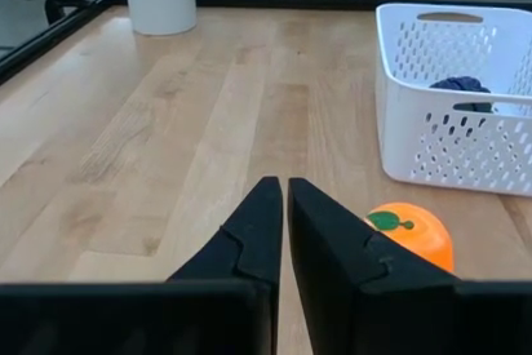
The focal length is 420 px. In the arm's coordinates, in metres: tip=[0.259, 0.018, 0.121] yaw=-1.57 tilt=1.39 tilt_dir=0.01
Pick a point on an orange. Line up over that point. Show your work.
Orange: pixel (404, 221)
Going straight down, the gripper lands: below the picture
Offset right in the picture ≈ 0.074 m
Offset up in the picture ≈ 0.086 m
Picture right, in the arm's axes = (cos(yaw), sin(yaw)) = (cos(-1.57), sin(-1.57)) = (0.001, -1.000)
Picture up, in the arm's axes = (-sin(yaw), cos(yaw)) = (1.000, 0.001)
Move = offset right · picture right + offset up · picture up = 0.074 · (0.001, -1.000) + 0.086 · (1.000, 0.001) = (0.086, -0.074) m
Goal = tip + move = (0.259, 0.018) + (0.086, -0.074) = (0.345, -0.056) m
Distance to move = √(0.086² + (-0.074)²) = 0.113 m
Already lined up (within 0.02 m)? 0.113 ≥ 0.02, so no
